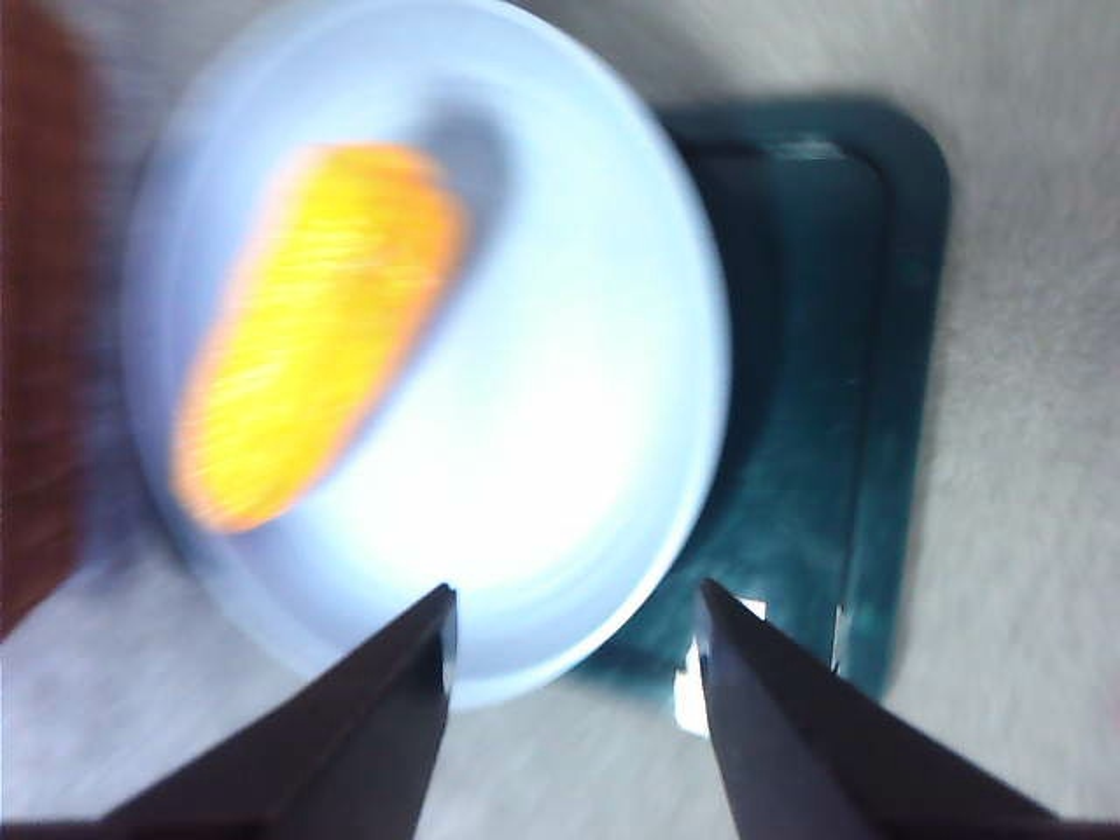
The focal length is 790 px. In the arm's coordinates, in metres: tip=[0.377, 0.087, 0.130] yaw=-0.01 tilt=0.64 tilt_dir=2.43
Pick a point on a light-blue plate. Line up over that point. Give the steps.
Light-blue plate: pixel (578, 422)
Spot straight below the gripper: (754, 540)
Error right in the picture ≈ -0.048 m
Error up in the picture ≈ 0.031 m
Picture right, in the arm's axes = (cos(yaw), sin(yaw)) = (cos(-0.01), sin(-0.01)) = (1.000, -0.010)
Picture up, in the arm's axes = (-sin(yaw), cos(yaw)) = (0.010, 1.000)
Move = error right × picture right + error up × picture up = -0.048 × (1.000, -0.010) + 0.031 × (0.010, 1.000) = (-0.048, 0.031) m
New position = tip + move = (0.377, 0.087) + (-0.048, 0.031) = (0.329, 0.118) m
Length of the move = √((-0.048)² + 0.031²) = 0.057 m
Lined up before moving (within 0.02 m)? 0.057 ≥ 0.02, so no
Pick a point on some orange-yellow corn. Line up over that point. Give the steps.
Orange-yellow corn: pixel (312, 326)
Spot straight below the gripper: (754, 540)
Error right in the picture ≈ -0.104 m
Error up in the picture ≈ 0.055 m
Picture right, in the arm's axes = (cos(yaw), sin(yaw)) = (cos(-0.01), sin(-0.01)) = (1.000, -0.010)
Picture up, in the arm's axes = (-sin(yaw), cos(yaw)) = (0.010, 1.000)
Move = error right × picture right + error up × picture up = -0.104 × (1.000, -0.010) + 0.055 × (0.010, 1.000) = (-0.103, 0.056) m
New position = tip + move = (0.377, 0.087) + (-0.103, 0.056) = (0.274, 0.143) m
Length of the move = √((-0.103)² + 0.056²) = 0.117 m
Lined up before moving (within 0.02 m)? 0.117 ≥ 0.02, so no
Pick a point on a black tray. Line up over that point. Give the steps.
Black tray: pixel (840, 350)
Spot straight below the gripper: (754, 540)
Error right in the picture ≈ 0.023 m
Error up in the picture ≈ 0.049 m
Picture right, in the arm's axes = (cos(yaw), sin(yaw)) = (cos(-0.01), sin(-0.01)) = (1.000, -0.010)
Picture up, in the arm's axes = (-sin(yaw), cos(yaw)) = (0.010, 1.000)
Move = error right × picture right + error up × picture up = 0.023 × (1.000, -0.010) + 0.049 × (0.010, 1.000) = (0.023, 0.049) m
New position = tip + move = (0.377, 0.087) + (0.023, 0.049) = (0.400, 0.136) m
Length of the move = √(0.023² + 0.049²) = 0.054 m
Lined up before moving (within 0.02 m)? 0.054 ≥ 0.02, so no
